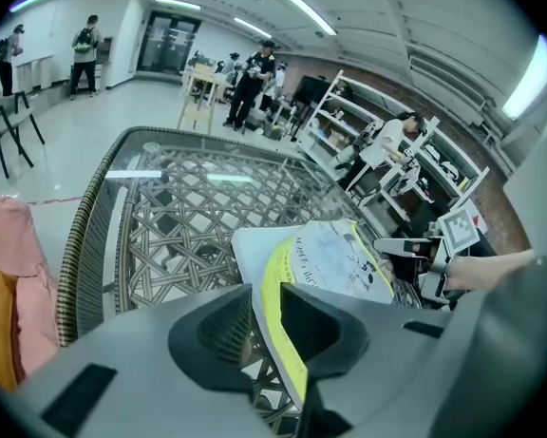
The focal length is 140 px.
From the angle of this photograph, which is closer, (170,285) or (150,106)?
(170,285)

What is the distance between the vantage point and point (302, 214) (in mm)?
293

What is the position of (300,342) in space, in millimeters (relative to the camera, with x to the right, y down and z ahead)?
(19, 85, 81)

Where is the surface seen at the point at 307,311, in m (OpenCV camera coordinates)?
(0.020, 0.055, 0.076)

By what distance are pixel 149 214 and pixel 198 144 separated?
0.201 m

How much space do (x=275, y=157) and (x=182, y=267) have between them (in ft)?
1.217

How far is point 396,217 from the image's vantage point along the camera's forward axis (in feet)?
6.405

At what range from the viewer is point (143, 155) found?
17.3 cm

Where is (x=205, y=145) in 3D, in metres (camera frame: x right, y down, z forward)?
(-0.148, -0.160, 0.272)

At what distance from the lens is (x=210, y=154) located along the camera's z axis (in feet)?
0.863

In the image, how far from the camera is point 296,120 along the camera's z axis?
3.299 m

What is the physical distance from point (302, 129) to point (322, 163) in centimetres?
125.5

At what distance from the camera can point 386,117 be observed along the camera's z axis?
6.532 feet

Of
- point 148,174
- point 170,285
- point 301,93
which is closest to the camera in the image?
point 170,285

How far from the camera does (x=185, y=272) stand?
125mm

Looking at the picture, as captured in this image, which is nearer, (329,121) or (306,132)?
(329,121)

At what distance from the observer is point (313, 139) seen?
3.092 meters

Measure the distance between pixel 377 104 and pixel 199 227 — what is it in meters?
3.681

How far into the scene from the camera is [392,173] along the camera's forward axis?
1702 millimetres

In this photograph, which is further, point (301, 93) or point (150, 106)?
point (301, 93)

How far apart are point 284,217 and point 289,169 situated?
7.85 inches

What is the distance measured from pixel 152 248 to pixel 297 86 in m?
4.645

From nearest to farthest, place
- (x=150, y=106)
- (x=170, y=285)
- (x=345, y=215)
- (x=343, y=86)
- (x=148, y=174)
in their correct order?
(x=170, y=285) → (x=148, y=174) → (x=345, y=215) → (x=150, y=106) → (x=343, y=86)
